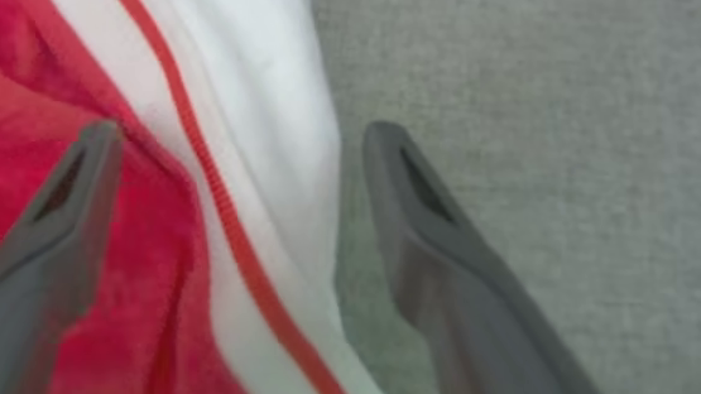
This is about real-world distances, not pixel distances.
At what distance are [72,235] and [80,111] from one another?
37 millimetres

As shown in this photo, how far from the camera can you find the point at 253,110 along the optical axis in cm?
10.3

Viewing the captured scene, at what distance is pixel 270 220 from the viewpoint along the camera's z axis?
99 mm

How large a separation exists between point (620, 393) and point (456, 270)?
7.4 centimetres

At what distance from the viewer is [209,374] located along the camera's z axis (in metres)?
0.10

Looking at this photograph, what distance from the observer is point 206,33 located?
0.337ft

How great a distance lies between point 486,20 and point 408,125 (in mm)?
34

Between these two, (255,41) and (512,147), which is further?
(512,147)

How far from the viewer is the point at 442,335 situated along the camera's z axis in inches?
3.33

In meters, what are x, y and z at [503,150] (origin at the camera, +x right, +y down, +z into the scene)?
(0.032, -0.011, 0.142)

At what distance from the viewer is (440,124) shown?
14.0 centimetres

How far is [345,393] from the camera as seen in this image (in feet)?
0.33

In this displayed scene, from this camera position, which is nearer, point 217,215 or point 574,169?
point 217,215

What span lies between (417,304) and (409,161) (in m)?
0.02

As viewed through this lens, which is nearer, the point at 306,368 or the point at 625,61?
the point at 306,368

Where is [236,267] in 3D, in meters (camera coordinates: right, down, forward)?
(-0.018, 0.011, 0.098)

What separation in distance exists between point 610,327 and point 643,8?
0.254 feet

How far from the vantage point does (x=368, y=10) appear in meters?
0.14

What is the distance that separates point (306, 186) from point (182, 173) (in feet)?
0.07

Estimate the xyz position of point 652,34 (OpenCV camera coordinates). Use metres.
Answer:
(0.072, -0.040, 0.159)

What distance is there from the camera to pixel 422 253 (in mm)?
87
